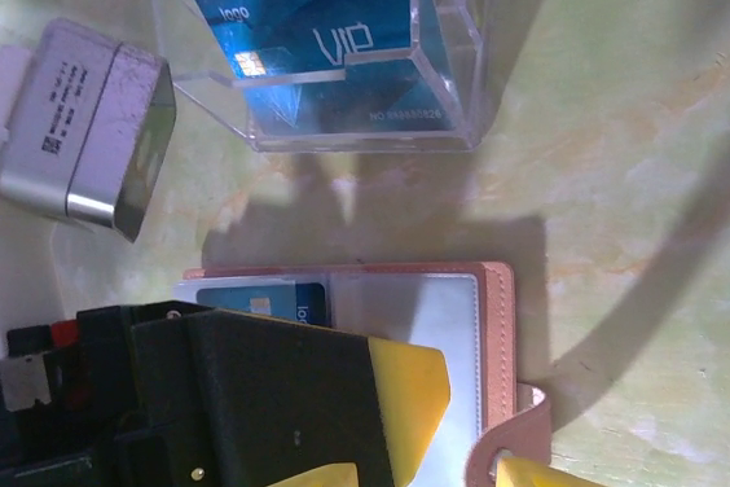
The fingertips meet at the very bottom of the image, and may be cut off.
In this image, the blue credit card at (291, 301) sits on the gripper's left.
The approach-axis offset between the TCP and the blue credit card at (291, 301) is 10.7 cm.
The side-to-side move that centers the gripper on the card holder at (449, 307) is 0.9 cm to the right.
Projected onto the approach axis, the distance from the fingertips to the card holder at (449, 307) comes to 7.9 cm.
